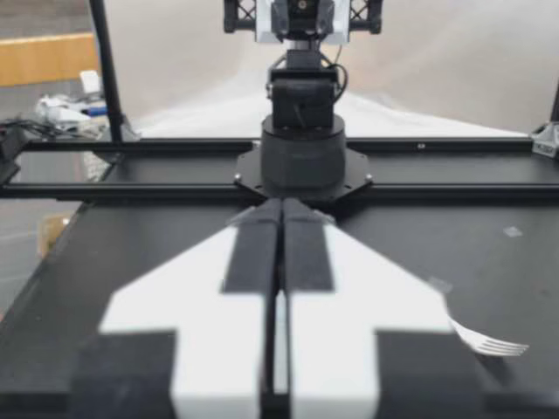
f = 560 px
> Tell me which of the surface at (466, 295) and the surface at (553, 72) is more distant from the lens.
I think the surface at (553, 72).
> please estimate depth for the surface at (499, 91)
Roughly 42.3 inches.
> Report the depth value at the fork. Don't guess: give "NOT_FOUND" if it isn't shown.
About 20.9 inches from the camera.
